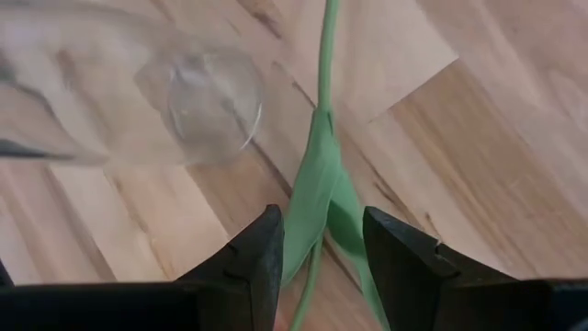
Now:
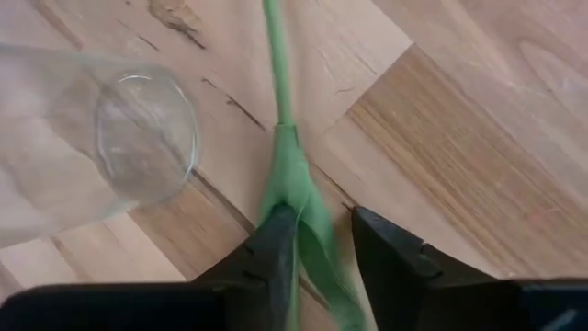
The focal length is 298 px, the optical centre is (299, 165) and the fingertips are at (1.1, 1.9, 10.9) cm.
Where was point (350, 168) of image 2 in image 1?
[386, 155]
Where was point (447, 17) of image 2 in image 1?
[490, 41]
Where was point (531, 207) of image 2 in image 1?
[537, 209]
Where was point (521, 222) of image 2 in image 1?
[526, 221]
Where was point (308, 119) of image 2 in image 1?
[353, 108]
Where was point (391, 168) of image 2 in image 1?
[422, 160]
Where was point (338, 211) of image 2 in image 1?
[369, 192]
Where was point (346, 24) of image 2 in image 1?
[401, 33]
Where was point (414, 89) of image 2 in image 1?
[453, 97]
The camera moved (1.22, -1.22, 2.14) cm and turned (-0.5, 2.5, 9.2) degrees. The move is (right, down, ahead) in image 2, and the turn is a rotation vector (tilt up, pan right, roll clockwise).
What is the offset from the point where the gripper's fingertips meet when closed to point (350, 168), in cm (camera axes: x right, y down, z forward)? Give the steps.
Match in image 1: (386, 155)
Lens distortion: small
Corrected for the turn = (386, 155) rotated by (0.5, -2.5, -9.2) degrees = (369, 140)
Parallax in y = 140 - 168 = -28 px
Pixels from centre = 140 - 165 = -25 px
Depth = (focal length * move down - pixels from centre * move ahead) / parallax = (298 * (-1.22) - (-25) * 2.14) / (-28) = (-363.56 - (-53.5)) / (-28) = -310.06 / (-28) = 11.1 cm
Right of the camera = (x - centre x) * depth / focal length = (350 - 299) * 11.1 / 298 = 1.9 cm
Down from the camera = (y - centre y) * depth / focal length = (168 - 165) * 11.1 / 298 = 0.1 cm
Offset = (right, down, depth) - fingertips = (1.9, 0.1, 11.1) - (1.1, 1.9, 10.9) = (0.8, -1.8, 0.2) cm
Between the fingers? maybe
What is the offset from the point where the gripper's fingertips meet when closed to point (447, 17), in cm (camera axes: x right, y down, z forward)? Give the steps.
Match in image 1: (490, 41)
Lens distortion: small
Corrected for the turn = (490, 41) rotated by (0.5, -2.5, -9.2) degrees = (451, 14)
Parallax in x = 451 - 447 = 4 px, too small to triangulate
Depth by eye ~ 9.3 cm
Right of the camera = (x - centre x) * depth / focal length = (447 - 299) * 9.3 / 298 = 4.6 cm
Down from the camera = (y - centre y) * depth / focal length = (17 - 165) * 9.3 / 298 = -4.6 cm
Offset = (right, down, depth) - fingertips = (4.6, -4.6, 9.3) - (1.1, 1.9, 10.9) = (3.5, -6.5, -1.6) cm
Between the fingers? no
